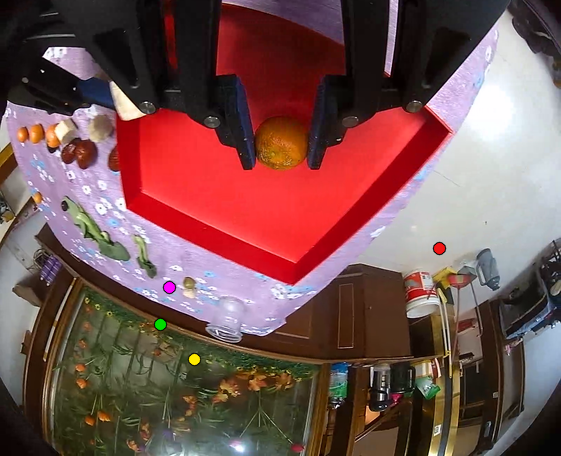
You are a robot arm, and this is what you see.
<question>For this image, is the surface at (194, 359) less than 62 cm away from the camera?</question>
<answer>no</answer>
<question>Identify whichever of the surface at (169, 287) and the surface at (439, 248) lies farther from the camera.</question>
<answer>the surface at (439, 248)</answer>
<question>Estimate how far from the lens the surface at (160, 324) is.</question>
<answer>107.0 cm</answer>
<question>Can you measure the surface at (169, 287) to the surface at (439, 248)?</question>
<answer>171.1 cm</answer>
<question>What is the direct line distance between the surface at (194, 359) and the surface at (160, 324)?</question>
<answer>29.4 cm</answer>
